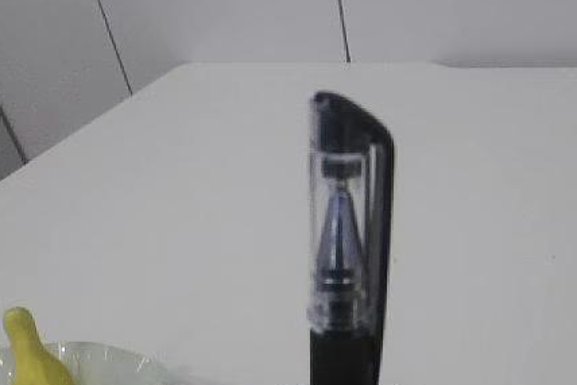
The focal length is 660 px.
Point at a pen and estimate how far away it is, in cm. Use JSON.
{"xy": [349, 142], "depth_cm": 9.9}
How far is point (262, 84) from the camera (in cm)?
88.8
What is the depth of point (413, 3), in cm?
80.4
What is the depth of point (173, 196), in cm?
66.7
